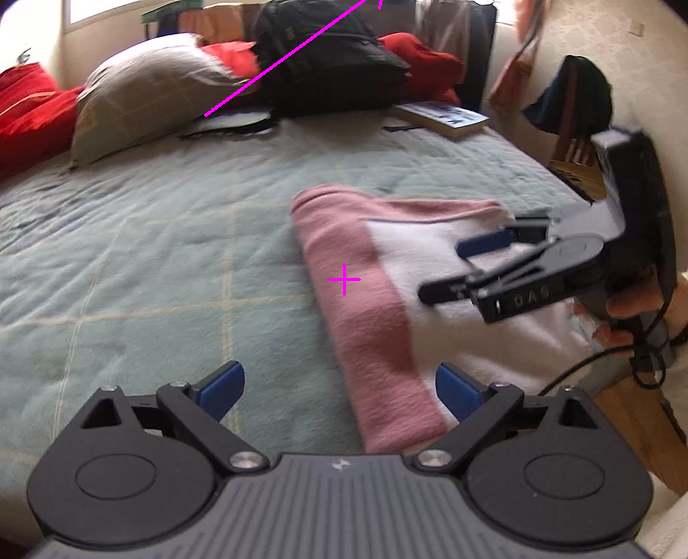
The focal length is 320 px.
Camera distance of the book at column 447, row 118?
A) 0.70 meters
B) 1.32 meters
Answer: A)
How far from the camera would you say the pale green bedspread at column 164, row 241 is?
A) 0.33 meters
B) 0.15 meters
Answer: A)
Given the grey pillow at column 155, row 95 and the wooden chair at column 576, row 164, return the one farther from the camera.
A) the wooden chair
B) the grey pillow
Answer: A)
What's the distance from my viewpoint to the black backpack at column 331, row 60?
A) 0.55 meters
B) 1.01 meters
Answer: A)
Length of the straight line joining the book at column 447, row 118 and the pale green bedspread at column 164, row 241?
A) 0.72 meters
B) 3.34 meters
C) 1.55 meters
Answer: A)
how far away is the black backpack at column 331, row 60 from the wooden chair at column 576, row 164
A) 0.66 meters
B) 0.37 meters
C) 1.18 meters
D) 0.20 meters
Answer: C)
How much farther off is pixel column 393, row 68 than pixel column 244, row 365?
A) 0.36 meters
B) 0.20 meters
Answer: A)
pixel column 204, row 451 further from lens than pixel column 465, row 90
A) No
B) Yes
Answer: A)
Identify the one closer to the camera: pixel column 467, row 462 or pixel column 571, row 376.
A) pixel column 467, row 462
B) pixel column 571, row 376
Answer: A)
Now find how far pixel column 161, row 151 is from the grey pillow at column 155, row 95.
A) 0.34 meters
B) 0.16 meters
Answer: B)
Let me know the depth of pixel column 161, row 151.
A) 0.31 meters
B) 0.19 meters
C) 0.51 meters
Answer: C)
